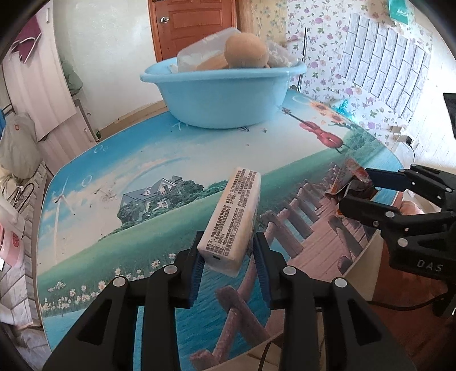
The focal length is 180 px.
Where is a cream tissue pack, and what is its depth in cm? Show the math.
Location: (233, 220)
Endpoints: (213, 211), (253, 228)
Span in pixels = √((253 − 213)² + (228 − 211)²) = 43 px
Real span ≈ 2.3 cm
Distance = focal length × real span / span in pixels = 180 × 2.3 / 43 = 9.6 cm
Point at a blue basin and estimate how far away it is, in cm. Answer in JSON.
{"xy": [222, 94], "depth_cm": 16.2}
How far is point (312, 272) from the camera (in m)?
0.115
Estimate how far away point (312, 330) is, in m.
0.039
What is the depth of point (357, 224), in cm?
13.4
